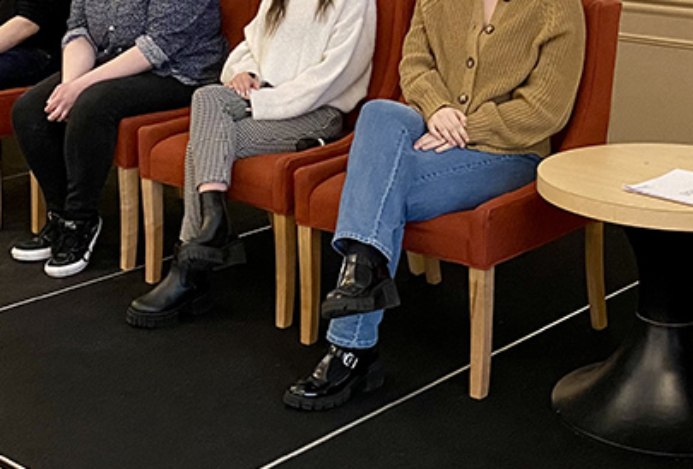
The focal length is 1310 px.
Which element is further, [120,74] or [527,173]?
[120,74]

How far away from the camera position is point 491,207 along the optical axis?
2.89m

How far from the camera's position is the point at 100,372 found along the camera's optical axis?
3136 mm

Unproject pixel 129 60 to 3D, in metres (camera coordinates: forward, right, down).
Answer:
(3.91, -0.64, -0.52)

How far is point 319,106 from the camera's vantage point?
3.59 meters

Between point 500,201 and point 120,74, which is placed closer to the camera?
point 500,201

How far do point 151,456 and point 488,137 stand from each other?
1.05 metres

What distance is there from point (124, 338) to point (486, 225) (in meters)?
1.02

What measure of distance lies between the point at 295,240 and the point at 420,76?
1.93 ft

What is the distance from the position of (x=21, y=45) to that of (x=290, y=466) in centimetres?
223

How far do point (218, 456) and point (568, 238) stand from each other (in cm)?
178

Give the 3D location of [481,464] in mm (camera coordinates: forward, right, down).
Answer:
(2642, 271, 456)

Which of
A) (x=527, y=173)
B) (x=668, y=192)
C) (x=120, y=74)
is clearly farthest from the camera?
(x=120, y=74)

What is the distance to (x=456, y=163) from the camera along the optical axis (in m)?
3.01

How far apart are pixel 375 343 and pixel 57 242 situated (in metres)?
1.31

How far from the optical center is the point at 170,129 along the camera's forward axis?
145 inches

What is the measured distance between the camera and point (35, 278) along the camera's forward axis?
12.4ft

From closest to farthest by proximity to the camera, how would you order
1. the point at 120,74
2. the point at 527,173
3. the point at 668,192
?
the point at 668,192, the point at 527,173, the point at 120,74

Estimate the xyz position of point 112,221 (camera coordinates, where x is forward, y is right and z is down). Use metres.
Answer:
(4.38, -0.76, -0.05)

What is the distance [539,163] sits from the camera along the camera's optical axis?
298cm

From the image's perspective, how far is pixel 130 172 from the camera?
12.5 feet

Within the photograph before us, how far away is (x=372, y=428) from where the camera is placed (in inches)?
111
